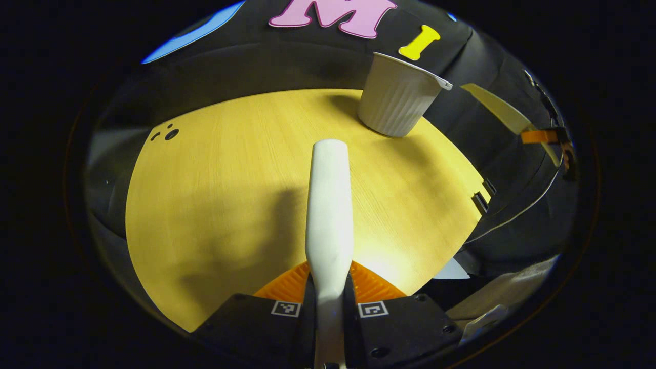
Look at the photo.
The distance separating the white broom @ (329, 205) and the bin @ (397, 102) is roughly 28 cm.
The point at (325, 186) lies at roughly 12 cm from the camera.
Looking through the camera, the bin @ (397, 102) is about 25 cm away.
The actual distance between the yellow desktop @ (230, 195) and the point at (281, 203) is close to 8 cm.
The depth at the yellow desktop @ (230, 195) is 21 cm.
The point at (418, 183) lies at a distance from the point at (391, 232) of about 13 cm.
In camera coordinates, the white broom @ (329, 205) has a depth of 11 cm.
The depth at the point at (281, 203) is 22 cm.
